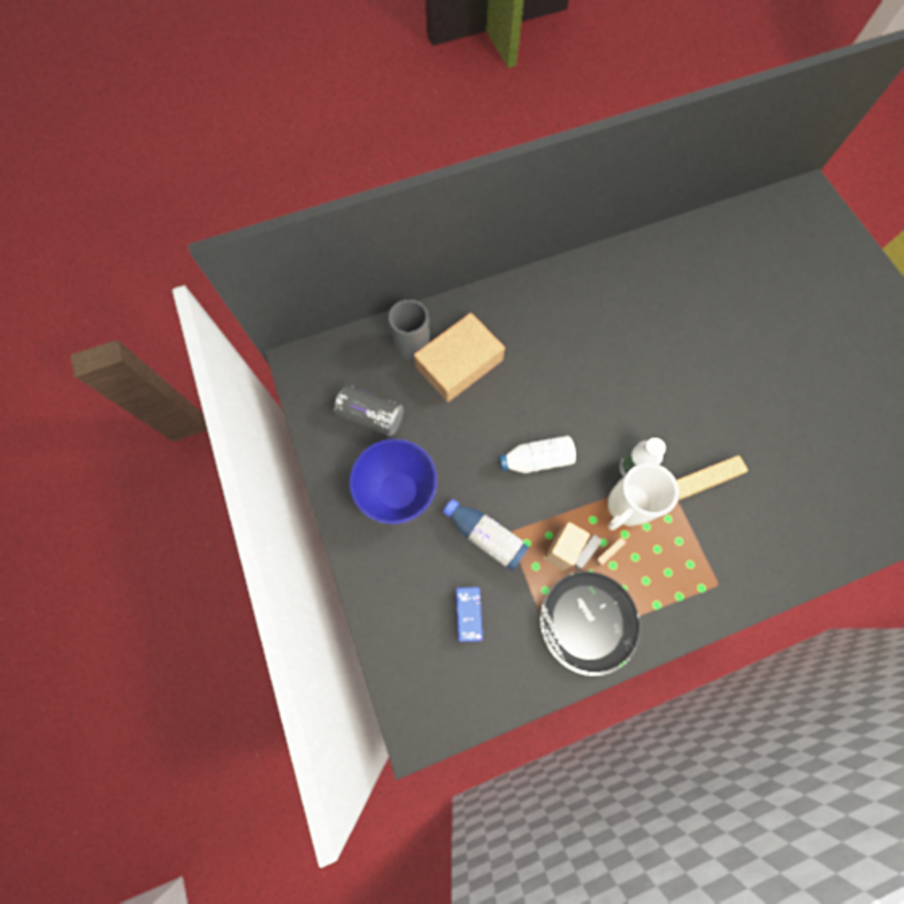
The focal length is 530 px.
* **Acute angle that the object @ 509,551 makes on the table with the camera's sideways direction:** 36°
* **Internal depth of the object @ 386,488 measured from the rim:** 3.0 in
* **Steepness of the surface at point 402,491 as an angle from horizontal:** 0°
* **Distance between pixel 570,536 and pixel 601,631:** 7.5 in
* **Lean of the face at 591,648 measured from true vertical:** 90°
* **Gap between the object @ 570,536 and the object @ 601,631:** 0.4 in
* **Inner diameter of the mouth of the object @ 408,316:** 2.7 in
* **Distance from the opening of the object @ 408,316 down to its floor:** 4.1 in
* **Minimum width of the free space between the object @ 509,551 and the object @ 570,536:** 1.4 in
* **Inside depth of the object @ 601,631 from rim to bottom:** 0.8 in
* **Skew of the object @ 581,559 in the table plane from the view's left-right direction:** 50°
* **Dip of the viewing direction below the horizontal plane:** 72°
